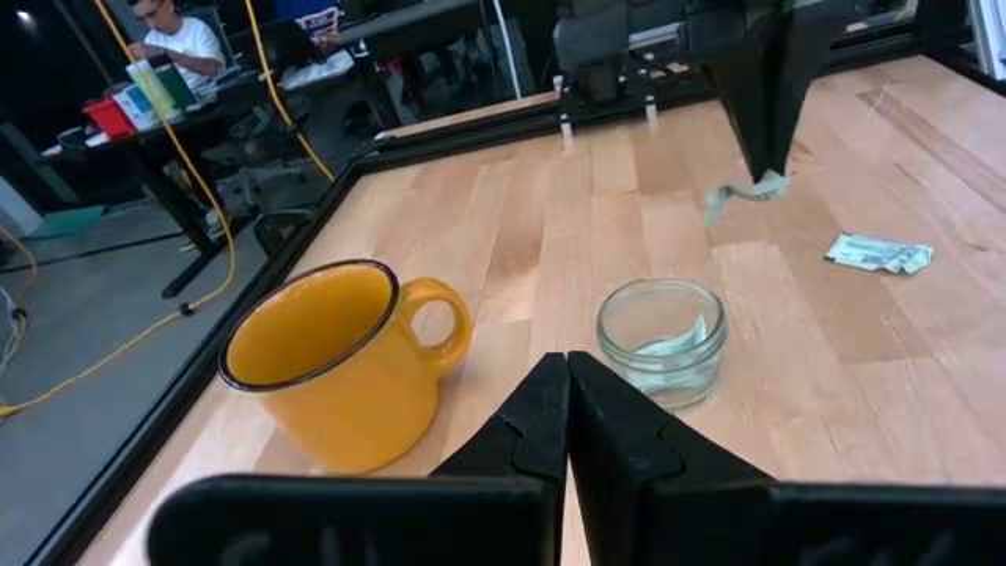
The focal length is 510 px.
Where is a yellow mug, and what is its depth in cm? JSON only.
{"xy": [343, 362], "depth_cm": 26.8}
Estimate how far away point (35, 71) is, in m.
3.565
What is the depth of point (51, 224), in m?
4.201
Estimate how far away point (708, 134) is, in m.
0.572
